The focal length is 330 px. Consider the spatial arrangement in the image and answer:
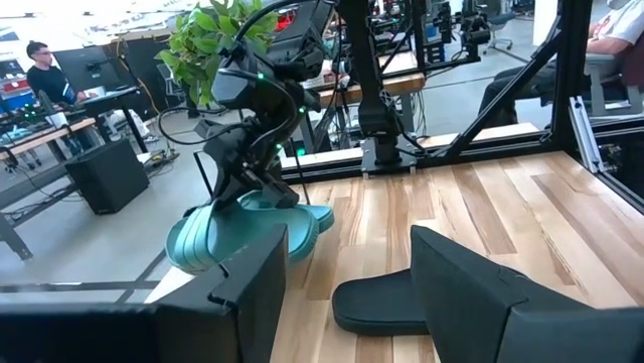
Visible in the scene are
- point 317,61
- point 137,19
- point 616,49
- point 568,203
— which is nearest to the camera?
point 317,61

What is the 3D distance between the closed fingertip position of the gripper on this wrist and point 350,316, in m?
0.334

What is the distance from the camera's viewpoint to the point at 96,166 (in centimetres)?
331.6

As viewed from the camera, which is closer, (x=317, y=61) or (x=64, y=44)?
(x=317, y=61)

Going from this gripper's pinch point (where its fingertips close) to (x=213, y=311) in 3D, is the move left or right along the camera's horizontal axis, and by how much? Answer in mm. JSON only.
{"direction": "left", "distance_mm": 29}

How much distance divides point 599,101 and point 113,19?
17.925 ft

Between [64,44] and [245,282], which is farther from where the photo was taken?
[64,44]

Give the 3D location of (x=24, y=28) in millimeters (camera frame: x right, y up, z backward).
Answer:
(-3482, 1809, -3763)

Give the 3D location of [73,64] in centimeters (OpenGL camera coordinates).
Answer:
(-306.0, 147.2, -394.3)

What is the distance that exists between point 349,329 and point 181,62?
0.535 m

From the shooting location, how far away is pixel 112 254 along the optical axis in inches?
107.84

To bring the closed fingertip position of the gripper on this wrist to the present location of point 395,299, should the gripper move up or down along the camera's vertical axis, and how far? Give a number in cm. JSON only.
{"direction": "down", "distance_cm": 12.9}

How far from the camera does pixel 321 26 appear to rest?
17.96 inches

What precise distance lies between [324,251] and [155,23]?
212.15 inches

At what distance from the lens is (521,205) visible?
1.894 feet

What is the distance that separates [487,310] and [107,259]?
3.265 m

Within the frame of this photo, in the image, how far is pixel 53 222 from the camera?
3.687m

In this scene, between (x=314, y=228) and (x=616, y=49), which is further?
(x=616, y=49)

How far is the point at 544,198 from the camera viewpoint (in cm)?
58.0

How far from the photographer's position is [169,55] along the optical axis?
603 mm

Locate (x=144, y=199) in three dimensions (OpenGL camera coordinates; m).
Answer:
(-2.059, -0.166, -3.715)

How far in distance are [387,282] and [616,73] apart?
2556mm

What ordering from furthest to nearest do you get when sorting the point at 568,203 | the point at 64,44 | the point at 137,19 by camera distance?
the point at 137,19, the point at 64,44, the point at 568,203

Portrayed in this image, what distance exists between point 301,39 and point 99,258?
3.095 metres

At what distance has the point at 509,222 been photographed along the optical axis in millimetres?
543

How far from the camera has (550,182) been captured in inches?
24.42

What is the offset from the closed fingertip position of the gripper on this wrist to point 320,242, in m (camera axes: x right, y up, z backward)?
(-0.017, -0.090, -0.505)
